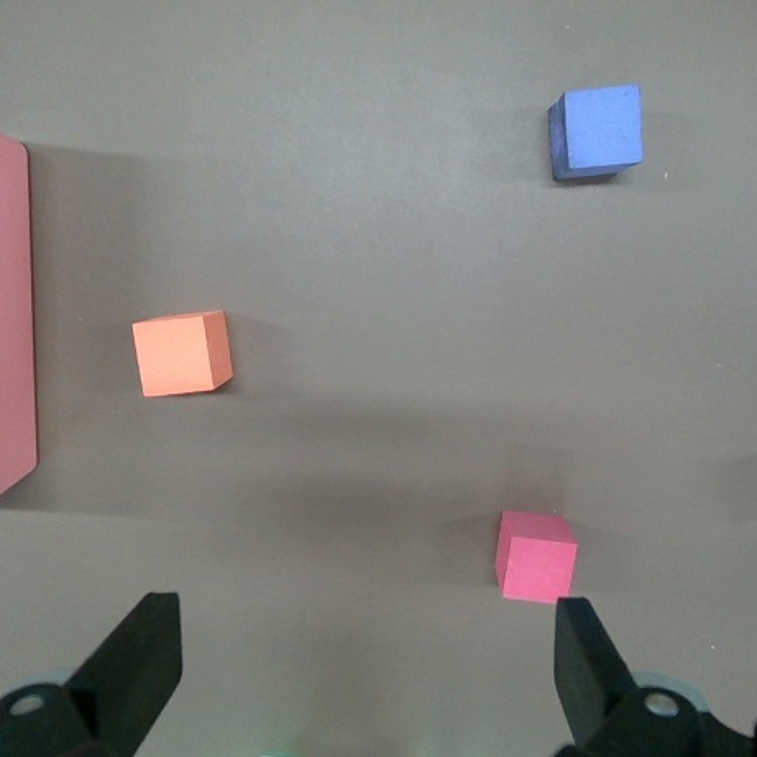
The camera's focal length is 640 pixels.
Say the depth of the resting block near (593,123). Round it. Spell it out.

nineteen inches

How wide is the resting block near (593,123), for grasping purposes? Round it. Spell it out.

three inches

